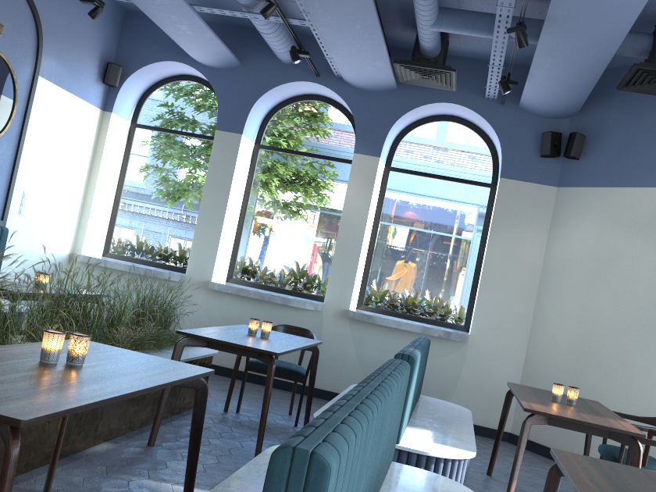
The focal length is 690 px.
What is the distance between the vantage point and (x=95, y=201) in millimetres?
8170

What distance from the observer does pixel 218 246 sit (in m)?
7.78

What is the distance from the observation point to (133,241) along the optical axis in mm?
8505

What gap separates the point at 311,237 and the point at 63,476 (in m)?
4.82

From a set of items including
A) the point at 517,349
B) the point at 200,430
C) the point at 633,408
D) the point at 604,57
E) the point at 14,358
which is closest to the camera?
the point at 14,358

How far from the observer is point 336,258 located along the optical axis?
296 inches

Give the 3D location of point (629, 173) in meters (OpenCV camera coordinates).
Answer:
(2.85, -0.68, 6.49)

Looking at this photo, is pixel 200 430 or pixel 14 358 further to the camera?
pixel 200 430

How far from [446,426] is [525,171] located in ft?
11.5

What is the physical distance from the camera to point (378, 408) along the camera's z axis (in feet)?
6.72

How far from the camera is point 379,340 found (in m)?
7.36

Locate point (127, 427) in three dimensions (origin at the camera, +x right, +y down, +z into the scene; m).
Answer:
(-1.33, 1.21, 4.62)

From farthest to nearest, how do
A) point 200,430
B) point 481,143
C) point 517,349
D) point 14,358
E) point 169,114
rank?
point 169,114 → point 481,143 → point 517,349 → point 200,430 → point 14,358

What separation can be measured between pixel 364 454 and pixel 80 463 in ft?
8.48

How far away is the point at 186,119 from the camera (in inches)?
335

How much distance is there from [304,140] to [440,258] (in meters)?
2.13

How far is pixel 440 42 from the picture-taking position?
653cm

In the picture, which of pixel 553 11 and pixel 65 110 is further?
pixel 65 110

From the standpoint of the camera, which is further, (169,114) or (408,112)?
(169,114)

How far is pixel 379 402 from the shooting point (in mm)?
2093

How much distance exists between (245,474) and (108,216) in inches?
250

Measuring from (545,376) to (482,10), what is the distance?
3550 millimetres

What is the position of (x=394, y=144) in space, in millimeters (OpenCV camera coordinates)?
(772, -1176, 7994)
